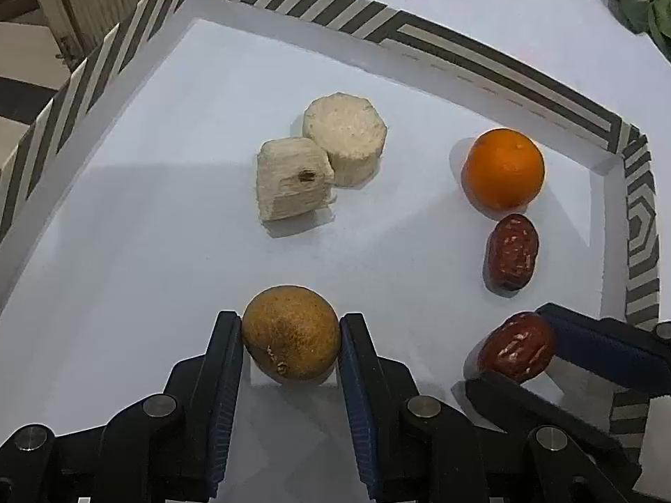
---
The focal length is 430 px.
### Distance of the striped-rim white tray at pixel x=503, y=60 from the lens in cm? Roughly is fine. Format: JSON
{"answer_cm": 15}

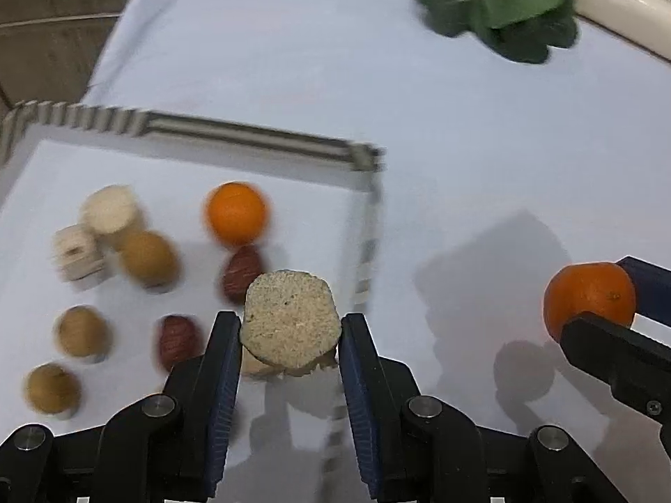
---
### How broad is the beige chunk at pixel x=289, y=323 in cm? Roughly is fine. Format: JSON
{"answer_cm": 3}

